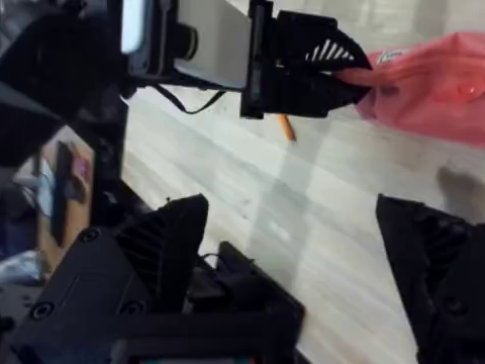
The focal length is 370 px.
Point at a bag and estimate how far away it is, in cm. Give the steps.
Pixel: (448, 94)
Edges: (463, 143), (478, 33)
Size in the image = √((478 - 463)² + (143 - 33)²) = 111 px
True size ≈ 9.3 cm
Depth = focal length × true size / size in the image = 370 × 9.3 / 111 = 31.0 cm
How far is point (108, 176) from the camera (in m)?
1.275
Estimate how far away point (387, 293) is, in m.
0.430
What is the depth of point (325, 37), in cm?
32.7
